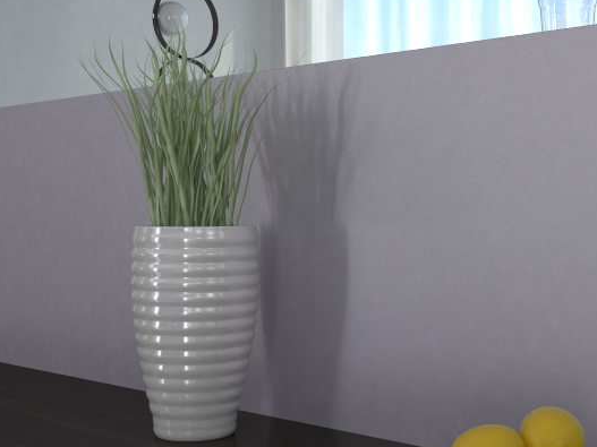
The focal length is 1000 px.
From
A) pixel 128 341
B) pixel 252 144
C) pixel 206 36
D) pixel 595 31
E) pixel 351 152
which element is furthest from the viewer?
pixel 206 36

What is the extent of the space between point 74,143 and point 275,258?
1.67 feet

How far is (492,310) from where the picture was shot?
1.05 m

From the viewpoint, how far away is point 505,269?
1.04 metres

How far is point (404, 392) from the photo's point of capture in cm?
114

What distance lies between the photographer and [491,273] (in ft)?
3.45

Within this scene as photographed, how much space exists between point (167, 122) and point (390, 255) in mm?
294

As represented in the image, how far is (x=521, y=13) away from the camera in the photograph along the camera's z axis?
14.7 ft

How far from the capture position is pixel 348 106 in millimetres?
1201

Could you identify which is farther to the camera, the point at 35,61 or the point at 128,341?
the point at 35,61

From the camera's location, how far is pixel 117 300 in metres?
1.56

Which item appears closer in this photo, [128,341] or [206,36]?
[128,341]

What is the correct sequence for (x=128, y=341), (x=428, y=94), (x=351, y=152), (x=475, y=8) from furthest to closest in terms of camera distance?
(x=475, y=8) → (x=128, y=341) → (x=351, y=152) → (x=428, y=94)

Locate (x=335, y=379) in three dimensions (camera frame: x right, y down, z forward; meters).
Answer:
(0.05, 0.19, 1.22)

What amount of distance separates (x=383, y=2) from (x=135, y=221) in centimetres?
379

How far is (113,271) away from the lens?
157 cm

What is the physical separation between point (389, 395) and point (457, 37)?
385 centimetres

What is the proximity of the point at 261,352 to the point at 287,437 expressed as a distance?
0.53ft

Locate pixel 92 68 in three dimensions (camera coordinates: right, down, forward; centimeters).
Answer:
(-101, -77, 508)

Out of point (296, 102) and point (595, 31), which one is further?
point (296, 102)

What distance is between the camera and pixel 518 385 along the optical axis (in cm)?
103

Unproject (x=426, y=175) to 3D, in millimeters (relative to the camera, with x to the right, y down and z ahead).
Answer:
(143, -53, 1114)

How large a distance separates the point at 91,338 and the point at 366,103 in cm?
67
